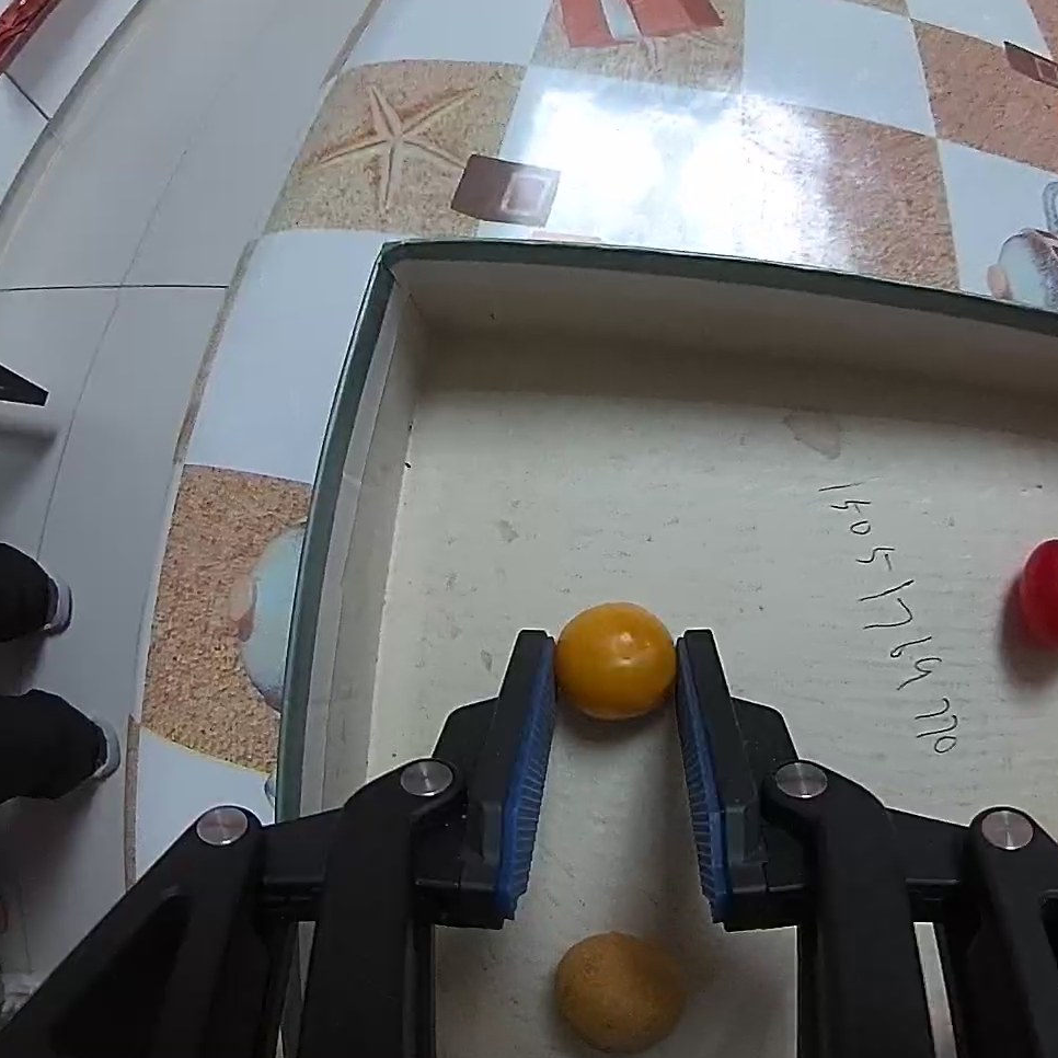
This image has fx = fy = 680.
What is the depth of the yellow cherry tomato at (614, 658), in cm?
12.0
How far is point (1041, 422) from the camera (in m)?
0.140
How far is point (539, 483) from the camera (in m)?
0.138
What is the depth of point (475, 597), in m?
0.132
